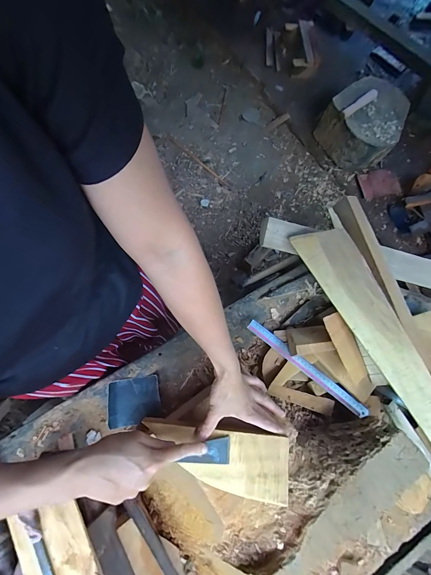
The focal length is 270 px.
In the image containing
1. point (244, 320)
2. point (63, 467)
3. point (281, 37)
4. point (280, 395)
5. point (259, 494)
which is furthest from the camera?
point (281, 37)

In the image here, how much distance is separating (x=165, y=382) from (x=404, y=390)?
50.5cm

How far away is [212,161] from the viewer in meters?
1.569

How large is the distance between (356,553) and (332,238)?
67.5 cm

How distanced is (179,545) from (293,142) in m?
1.756

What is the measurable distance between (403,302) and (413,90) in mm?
1699

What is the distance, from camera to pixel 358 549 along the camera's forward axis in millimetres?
570

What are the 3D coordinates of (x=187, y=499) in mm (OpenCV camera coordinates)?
(-50, 383, 490)

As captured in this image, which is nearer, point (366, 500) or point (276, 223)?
point (366, 500)

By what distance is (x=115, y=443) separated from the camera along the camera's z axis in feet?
1.136

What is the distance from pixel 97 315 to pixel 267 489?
0.366m

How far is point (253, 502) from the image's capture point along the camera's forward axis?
44.1 cm

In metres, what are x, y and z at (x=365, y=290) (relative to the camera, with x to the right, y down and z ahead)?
(0.335, 0.007, 0.607)

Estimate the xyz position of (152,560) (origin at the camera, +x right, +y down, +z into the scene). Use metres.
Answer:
(-0.114, 0.492, 0.490)

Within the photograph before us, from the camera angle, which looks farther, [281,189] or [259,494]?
[281,189]

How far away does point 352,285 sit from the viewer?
61.8cm

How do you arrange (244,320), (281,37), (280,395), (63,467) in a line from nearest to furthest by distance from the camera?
(63,467) → (280,395) → (244,320) → (281,37)

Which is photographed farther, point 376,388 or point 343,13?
point 343,13

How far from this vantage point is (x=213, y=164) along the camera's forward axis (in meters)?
1.562

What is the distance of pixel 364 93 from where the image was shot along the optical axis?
4.384 ft

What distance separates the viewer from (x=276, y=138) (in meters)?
1.566

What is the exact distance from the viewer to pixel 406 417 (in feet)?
1.989

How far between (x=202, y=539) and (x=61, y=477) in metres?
0.345
